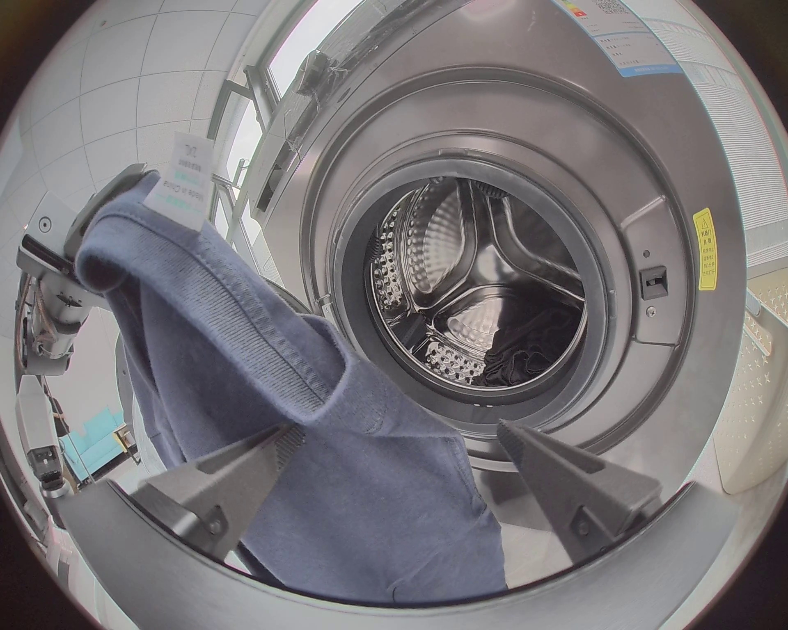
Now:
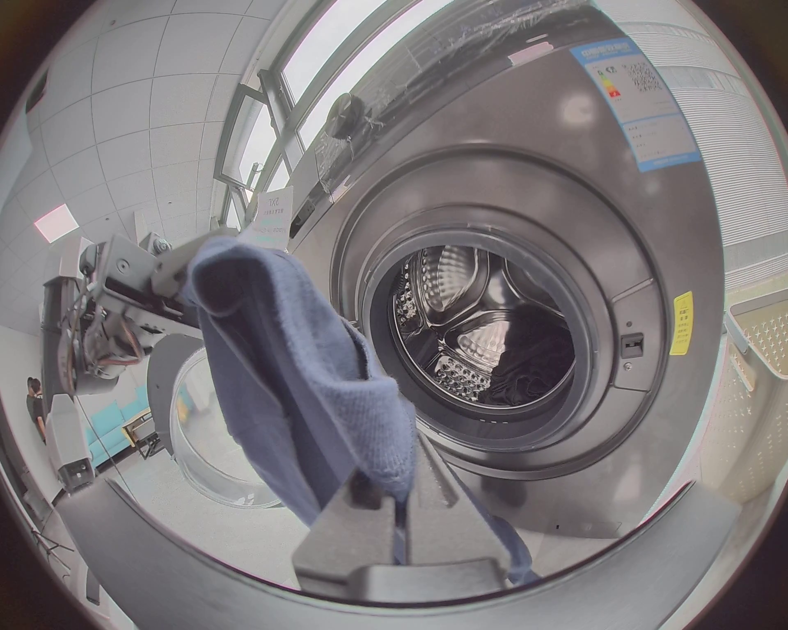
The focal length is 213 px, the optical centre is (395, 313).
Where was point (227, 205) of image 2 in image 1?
[215, 204]
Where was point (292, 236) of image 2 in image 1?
[263, 209]
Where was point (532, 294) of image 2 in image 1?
[525, 265]
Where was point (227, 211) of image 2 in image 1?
[215, 211]
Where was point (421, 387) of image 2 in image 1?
[405, 369]
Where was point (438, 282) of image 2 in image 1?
[424, 257]
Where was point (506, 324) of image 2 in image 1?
[499, 301]
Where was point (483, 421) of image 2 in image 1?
[477, 405]
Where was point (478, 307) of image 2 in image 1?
[468, 286]
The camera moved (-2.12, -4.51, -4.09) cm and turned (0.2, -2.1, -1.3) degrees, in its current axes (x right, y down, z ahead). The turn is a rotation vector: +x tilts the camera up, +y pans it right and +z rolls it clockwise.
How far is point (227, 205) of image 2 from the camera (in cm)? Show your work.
Match in image 1: (215, 204)
Lens distortion: too large to triangulate
Depth: about 270.3 cm
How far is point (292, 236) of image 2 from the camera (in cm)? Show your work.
Match in image 1: (263, 209)
Lens distortion: too large to triangulate
Depth: about 37.8 cm
